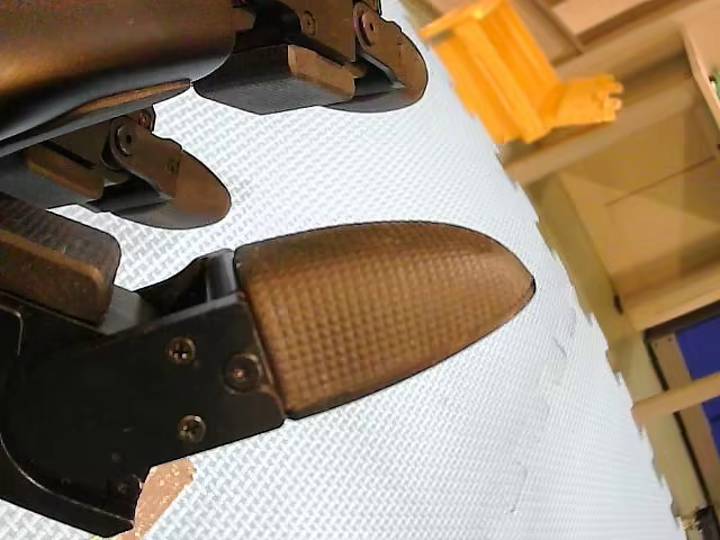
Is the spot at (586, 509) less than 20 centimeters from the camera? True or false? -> false
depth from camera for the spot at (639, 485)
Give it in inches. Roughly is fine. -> 22 inches
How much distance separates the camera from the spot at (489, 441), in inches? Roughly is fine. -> 15 inches
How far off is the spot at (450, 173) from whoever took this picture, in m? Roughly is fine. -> 0.46 meters
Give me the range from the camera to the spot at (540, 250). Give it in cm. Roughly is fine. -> 54 centimeters
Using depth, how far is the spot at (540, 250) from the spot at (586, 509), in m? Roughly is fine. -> 0.20 meters
